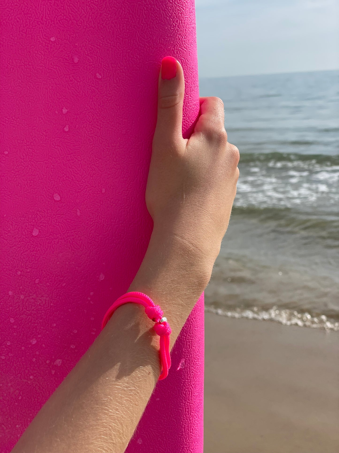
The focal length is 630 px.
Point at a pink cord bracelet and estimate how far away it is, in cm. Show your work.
Position in the image: (154, 316)
Opposite edges: (125, 293), (170, 366)
Size in the image = sqrt((170 - 125)^2 + (366 - 293)^2) = 86 px
True size: about 6.3 cm
Distance from the camera = focal length * true size / size in the image = 630 * 6.3 / 86 = 46.2 cm
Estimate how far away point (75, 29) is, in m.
0.51
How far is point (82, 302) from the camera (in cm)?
54.5
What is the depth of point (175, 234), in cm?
49.0
